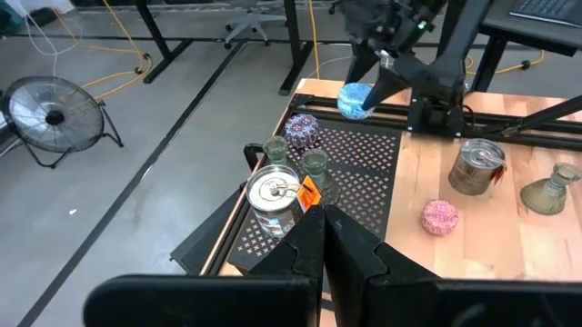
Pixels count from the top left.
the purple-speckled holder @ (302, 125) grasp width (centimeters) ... 6.0
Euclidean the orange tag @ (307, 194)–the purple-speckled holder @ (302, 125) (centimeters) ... 17.8
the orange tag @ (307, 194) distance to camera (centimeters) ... 40.9
